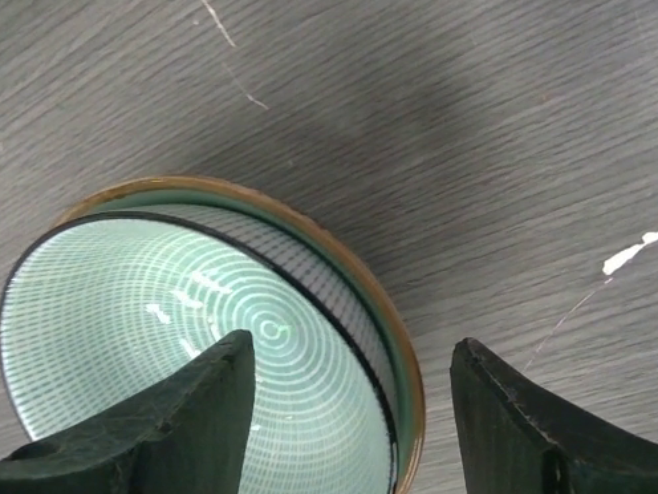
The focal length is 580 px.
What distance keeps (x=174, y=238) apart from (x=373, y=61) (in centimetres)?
7.9

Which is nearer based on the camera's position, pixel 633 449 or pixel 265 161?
pixel 633 449

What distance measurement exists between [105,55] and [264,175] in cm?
6.8

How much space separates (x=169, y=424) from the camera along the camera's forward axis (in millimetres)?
87

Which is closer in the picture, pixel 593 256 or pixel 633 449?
pixel 633 449

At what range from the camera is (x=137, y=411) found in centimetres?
9.4

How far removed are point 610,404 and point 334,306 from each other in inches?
4.74

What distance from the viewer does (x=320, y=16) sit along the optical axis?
17.7cm

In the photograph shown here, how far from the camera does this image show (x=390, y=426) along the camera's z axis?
0.125 meters

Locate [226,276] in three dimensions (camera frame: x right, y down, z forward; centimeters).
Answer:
(-2.9, 0.9, 16.7)

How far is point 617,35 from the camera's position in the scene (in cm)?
15.4

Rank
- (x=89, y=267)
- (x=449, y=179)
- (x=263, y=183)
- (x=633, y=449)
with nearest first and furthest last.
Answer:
(x=633, y=449)
(x=89, y=267)
(x=449, y=179)
(x=263, y=183)

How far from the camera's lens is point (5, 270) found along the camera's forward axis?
0.249 m

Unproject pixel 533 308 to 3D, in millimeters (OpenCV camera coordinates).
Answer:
(67, 20, 183)

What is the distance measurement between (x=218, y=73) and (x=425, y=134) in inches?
2.78

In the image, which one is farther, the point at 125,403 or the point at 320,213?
the point at 320,213

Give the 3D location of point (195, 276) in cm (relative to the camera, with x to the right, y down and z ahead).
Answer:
(-3.9, 0.9, 16.9)

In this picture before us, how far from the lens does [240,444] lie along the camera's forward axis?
0.430ft

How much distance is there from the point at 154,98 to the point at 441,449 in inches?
6.42

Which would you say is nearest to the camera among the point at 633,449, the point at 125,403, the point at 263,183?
the point at 633,449

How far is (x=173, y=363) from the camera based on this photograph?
18.5 centimetres

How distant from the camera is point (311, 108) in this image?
0.186 metres

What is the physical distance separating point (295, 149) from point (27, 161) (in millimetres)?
110
